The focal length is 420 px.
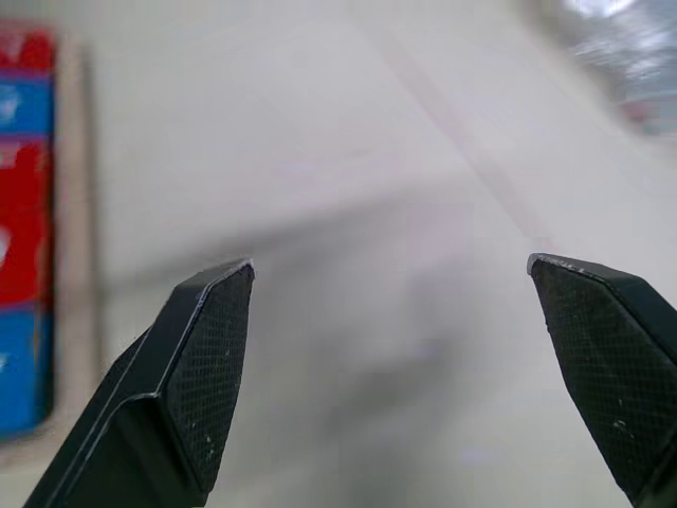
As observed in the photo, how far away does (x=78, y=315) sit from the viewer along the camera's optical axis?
12.2 cm

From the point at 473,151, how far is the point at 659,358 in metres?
0.175

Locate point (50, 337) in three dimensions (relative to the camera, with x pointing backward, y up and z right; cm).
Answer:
(-11.8, -2.4, -8.1)

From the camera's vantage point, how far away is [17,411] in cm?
10.5

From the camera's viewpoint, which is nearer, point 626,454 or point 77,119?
point 626,454

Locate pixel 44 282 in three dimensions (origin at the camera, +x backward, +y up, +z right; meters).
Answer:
(-0.125, -0.009, -0.087)

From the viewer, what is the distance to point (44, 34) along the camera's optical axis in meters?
0.179

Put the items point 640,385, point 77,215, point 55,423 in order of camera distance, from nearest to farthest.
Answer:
point 640,385 → point 55,423 → point 77,215

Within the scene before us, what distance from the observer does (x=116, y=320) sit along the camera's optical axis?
0.125 metres

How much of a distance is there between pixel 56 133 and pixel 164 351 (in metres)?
0.137

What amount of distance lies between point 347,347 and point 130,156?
0.360ft

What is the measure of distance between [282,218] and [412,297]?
0.189 feet

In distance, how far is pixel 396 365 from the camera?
13.8cm

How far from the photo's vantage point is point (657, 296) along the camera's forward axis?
6.9 cm

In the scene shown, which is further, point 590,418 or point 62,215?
point 62,215

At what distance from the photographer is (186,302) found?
0.233 ft

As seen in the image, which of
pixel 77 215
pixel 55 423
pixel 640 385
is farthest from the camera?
pixel 77 215

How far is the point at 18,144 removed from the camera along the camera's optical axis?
0.482 ft

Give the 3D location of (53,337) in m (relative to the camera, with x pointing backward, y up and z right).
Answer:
(-0.119, -0.024, -0.080)

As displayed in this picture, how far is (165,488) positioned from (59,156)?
136 millimetres

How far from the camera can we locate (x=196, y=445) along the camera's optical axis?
0.066m

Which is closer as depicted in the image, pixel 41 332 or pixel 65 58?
pixel 41 332

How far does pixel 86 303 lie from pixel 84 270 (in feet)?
0.038
